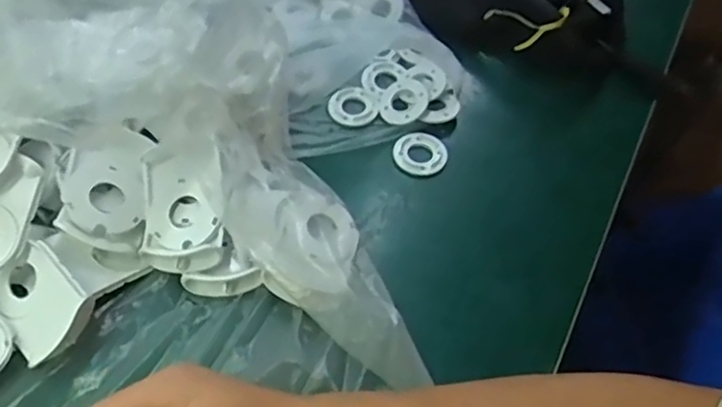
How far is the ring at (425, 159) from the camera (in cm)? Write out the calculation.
Edges: (392, 154), (448, 154)
Real size ≈ 4.7 cm
Apparent size = 448 − 392 = 56 px
Focal length ≈ 610 px
Distance from the camera = focal length × real size / apparent size = 610 × 4.7 / 56 = 51.2 cm
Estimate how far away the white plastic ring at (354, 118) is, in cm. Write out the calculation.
Edges: (327, 108), (378, 108)
Real size ≈ 4.5 cm
Apparent size = 378 − 327 = 51 px
Distance from the camera = focal length × real size / apparent size = 610 × 4.5 / 51 = 53.8 cm
